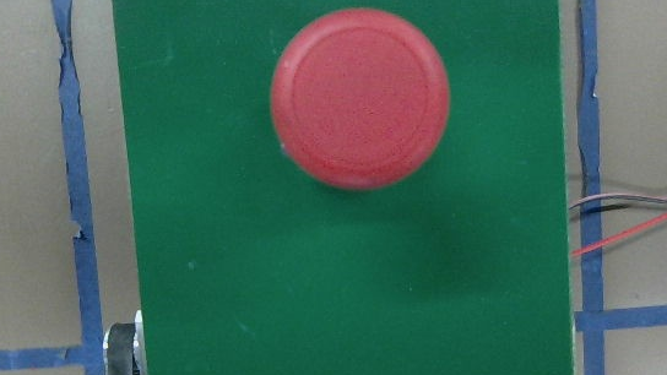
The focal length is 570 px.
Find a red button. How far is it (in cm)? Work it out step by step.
Pixel: (359, 90)
Endpoints: (359, 9), (359, 189)
Apparent size = 189 − 9 = 180 px
Physical size ≈ 5.3 cm
Distance = focal length × physical size / apparent size = 570 × 5.3 / 180 = 16.8 cm
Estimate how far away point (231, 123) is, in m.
0.191
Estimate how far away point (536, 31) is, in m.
0.188
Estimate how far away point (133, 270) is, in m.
0.267
